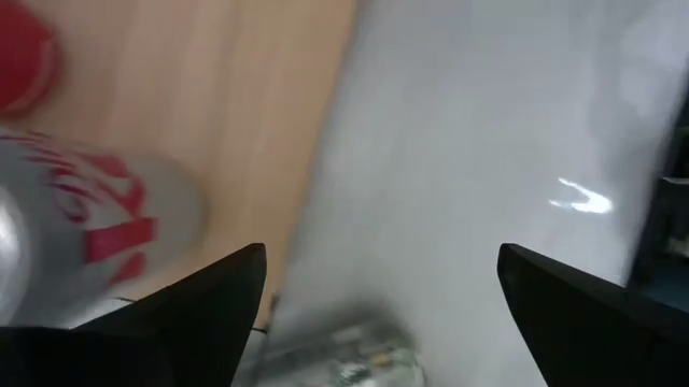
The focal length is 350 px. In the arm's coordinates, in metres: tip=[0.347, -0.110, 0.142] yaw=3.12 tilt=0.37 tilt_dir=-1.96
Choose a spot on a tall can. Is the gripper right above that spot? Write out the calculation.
Tall can: at (101, 209)
Going straight down, the gripper lands at: (334, 222)
Gap right in the picture: about -0.091 m
Gap up in the picture: about 0.015 m
Picture right, in the arm's axes = (cos(yaw), sin(yaw)) = (cos(3.12), sin(3.12)) = (-1.000, 0.022)
Picture up, in the arm's axes = (-sin(yaw), cos(yaw)) = (-0.022, -1.000)
Move = gap right * picture right + gap up * picture up = -0.091 * (-1.000, 0.022) + 0.015 * (-0.022, -1.000) = (0.091, -0.017) m
Goal = tip + move = (0.347, -0.110) + (0.091, -0.017) = (0.438, -0.127) m
Distance to move = sqrt(0.091^2 + (-0.017)^2) = 0.093 m
Lined up (within 0.02 m)? 0.093 >= 0.02, so no
